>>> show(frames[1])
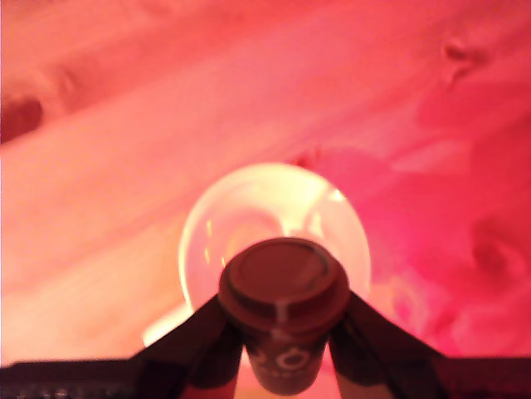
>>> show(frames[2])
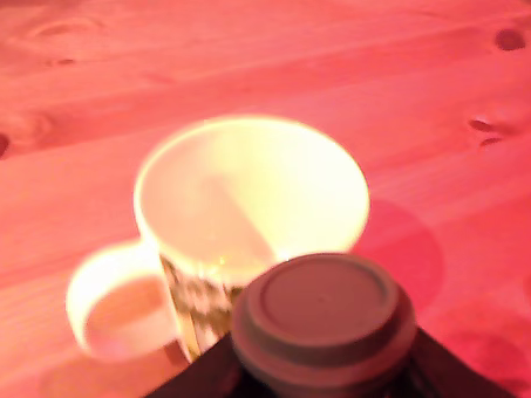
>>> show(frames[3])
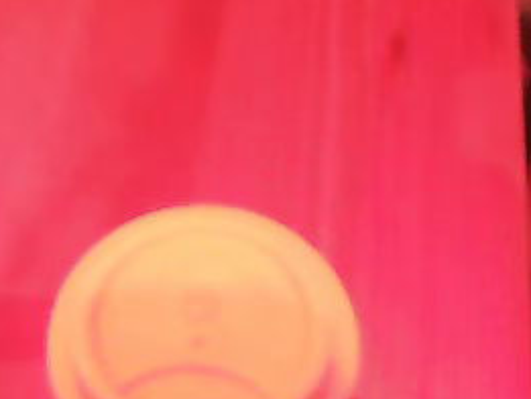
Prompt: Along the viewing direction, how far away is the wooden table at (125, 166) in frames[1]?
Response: ~249 mm

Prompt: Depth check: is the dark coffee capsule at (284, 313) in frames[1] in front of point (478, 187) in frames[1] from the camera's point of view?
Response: yes

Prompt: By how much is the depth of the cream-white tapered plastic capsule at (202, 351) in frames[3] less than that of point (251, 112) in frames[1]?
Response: 162 mm

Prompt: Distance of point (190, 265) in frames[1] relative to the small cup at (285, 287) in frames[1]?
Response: ~82 mm

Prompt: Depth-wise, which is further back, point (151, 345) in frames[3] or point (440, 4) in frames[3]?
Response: point (440, 4) in frames[3]

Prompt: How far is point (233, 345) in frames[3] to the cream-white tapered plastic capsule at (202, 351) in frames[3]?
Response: ~3 mm

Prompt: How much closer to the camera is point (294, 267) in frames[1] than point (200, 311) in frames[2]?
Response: 82 mm

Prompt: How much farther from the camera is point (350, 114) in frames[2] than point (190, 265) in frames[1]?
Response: 196 mm

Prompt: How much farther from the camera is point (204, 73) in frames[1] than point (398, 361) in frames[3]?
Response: 43 mm

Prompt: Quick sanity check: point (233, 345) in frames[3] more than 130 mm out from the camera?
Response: no

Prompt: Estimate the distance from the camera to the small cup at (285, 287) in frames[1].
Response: ~88 mm

